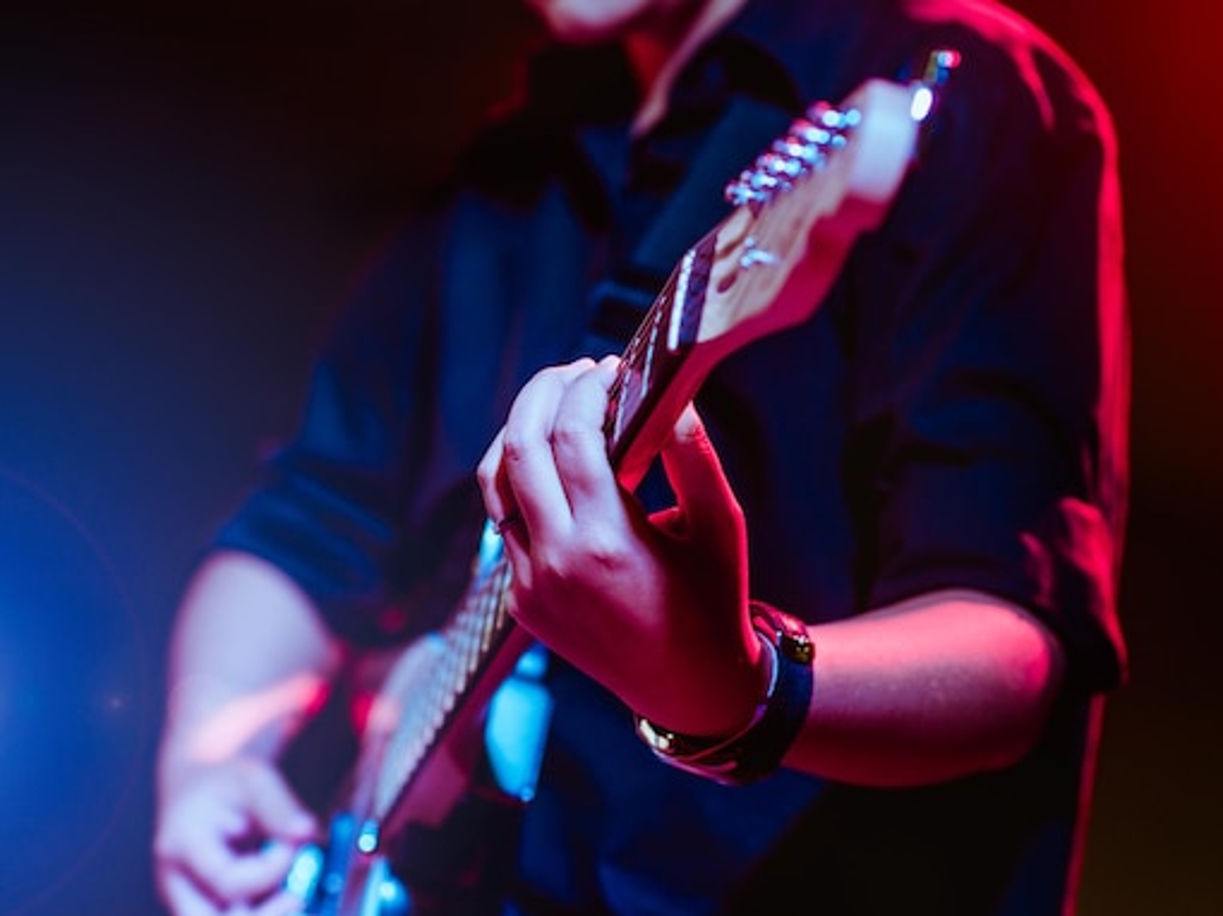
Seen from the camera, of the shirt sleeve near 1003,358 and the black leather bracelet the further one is the shirt sleeve.
